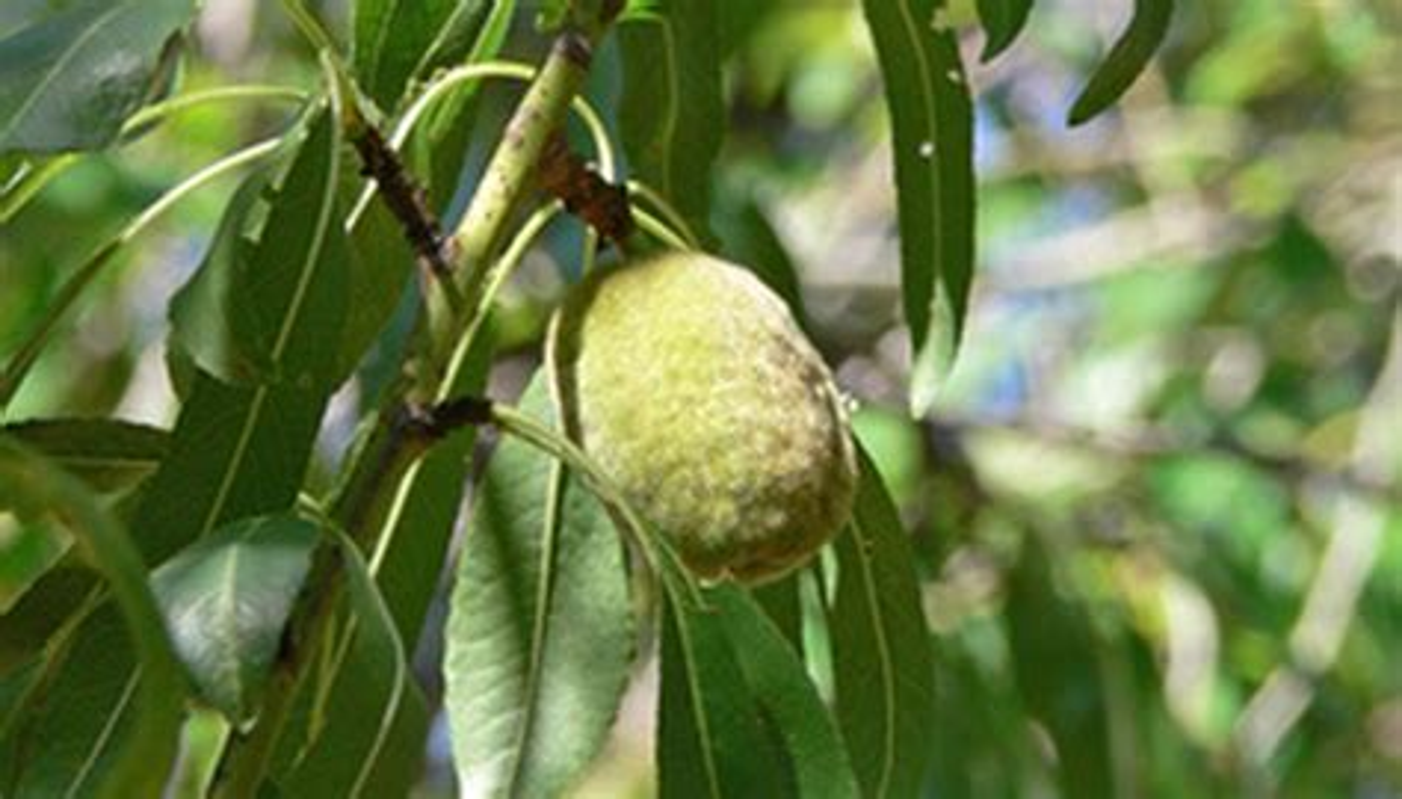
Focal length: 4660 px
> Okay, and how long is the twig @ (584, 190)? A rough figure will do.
~14 millimeters
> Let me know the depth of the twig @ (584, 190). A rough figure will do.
~507 millimeters
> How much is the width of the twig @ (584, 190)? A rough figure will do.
~5 millimeters
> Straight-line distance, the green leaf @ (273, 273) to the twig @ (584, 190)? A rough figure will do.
~40 millimeters
